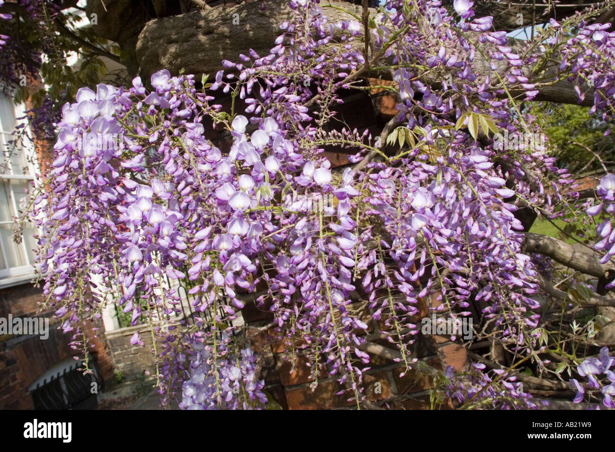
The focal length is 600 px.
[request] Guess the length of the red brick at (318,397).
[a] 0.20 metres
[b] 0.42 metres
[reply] [a]
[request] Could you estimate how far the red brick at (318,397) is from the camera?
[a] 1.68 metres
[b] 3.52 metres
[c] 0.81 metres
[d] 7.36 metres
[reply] [a]
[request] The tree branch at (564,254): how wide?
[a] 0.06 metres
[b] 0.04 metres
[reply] [a]
